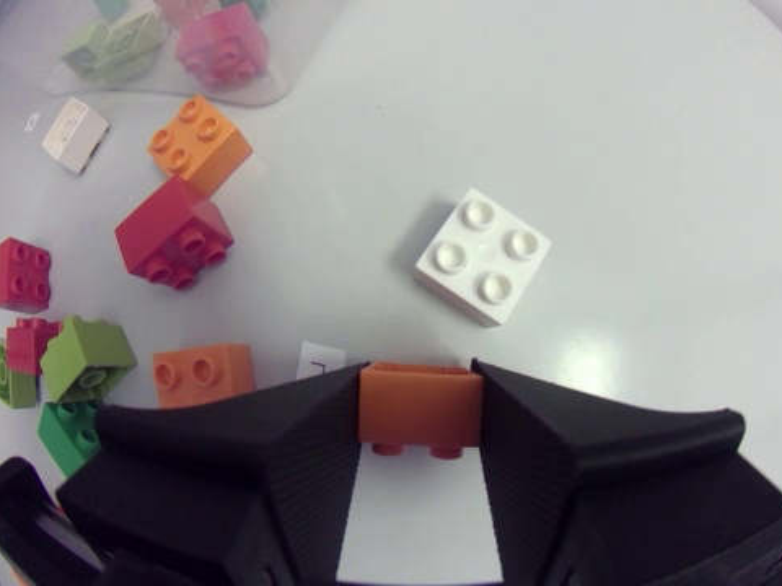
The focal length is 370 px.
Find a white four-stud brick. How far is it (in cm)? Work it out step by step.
Location: (484, 256)
Edge pixels: (442, 228), (527, 288)
Span in pixels = sqrt((527 - 442)^2 + (288 - 228)^2) = 104 px
Real span: about 3.1 cm
Distance from the camera = focal length * real span / span in pixels = 370 * 3.1 / 104 = 11.0 cm
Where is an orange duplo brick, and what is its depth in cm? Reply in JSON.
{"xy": [421, 409], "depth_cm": 8.5}
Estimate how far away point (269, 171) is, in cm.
13.1
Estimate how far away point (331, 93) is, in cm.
13.9
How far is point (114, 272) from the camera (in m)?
0.12
